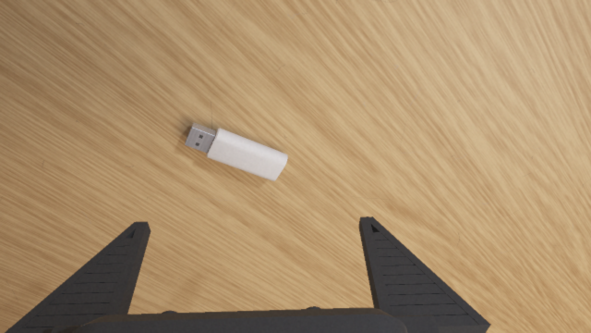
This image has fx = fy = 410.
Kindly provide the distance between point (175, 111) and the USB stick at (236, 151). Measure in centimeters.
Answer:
3.5 centimeters.
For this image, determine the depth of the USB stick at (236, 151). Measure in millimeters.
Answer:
202 millimeters.
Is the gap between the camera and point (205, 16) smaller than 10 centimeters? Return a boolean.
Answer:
False
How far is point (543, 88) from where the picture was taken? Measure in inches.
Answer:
7.6 inches.
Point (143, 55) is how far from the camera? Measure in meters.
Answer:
0.177 meters.
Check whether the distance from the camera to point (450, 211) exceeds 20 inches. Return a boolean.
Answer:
False
